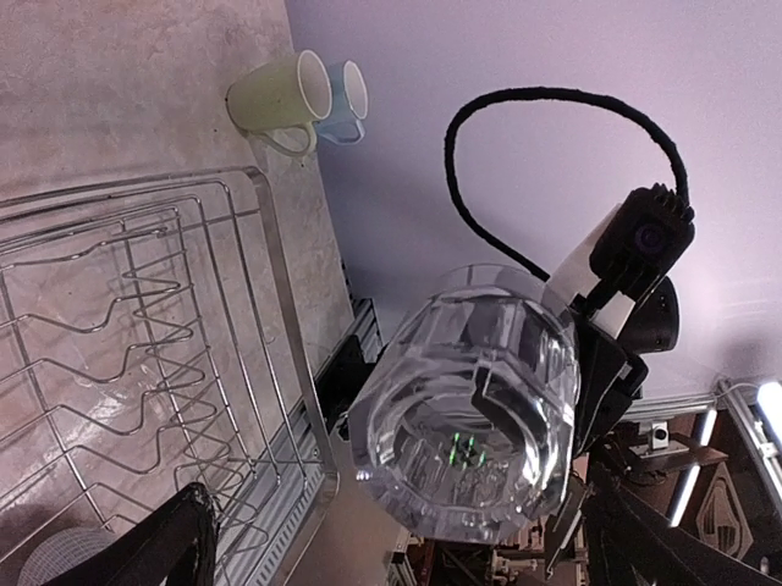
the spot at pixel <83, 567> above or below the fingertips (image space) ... below
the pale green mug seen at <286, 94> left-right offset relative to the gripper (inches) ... left: 4.3
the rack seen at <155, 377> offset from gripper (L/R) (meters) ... left: 0.200
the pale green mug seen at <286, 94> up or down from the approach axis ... up
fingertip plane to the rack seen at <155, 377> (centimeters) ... 19.8
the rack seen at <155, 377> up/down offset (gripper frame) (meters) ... down: 0.119
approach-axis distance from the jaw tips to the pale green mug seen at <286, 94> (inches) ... 15.4
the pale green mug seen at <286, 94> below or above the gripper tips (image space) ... above
